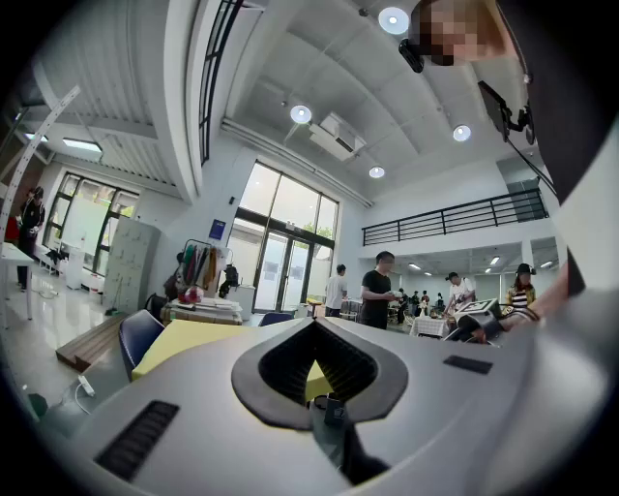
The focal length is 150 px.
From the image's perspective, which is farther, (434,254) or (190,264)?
(434,254)

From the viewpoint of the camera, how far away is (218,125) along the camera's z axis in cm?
284.8

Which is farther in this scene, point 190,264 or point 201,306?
point 190,264

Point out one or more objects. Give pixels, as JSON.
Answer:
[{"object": "yellow table", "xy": [184, 339]}]

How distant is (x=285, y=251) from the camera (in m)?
4.358

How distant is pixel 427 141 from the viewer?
11.865ft

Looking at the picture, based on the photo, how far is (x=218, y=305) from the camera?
203.7cm

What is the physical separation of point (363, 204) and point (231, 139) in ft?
17.639

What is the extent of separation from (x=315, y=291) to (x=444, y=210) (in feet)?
15.612

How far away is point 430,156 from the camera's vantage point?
399.8cm

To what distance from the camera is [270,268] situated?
403.5 cm

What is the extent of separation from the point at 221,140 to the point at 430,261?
7815 millimetres

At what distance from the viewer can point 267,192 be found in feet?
13.951

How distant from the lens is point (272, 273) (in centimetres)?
405.5

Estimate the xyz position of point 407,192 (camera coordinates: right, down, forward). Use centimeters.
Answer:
(351.2, -201.1, 464.9)

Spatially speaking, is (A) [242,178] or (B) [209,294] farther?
(A) [242,178]

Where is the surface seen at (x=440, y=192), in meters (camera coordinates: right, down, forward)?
(4.134, -1.763, 3.663)

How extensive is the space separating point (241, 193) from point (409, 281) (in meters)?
7.861
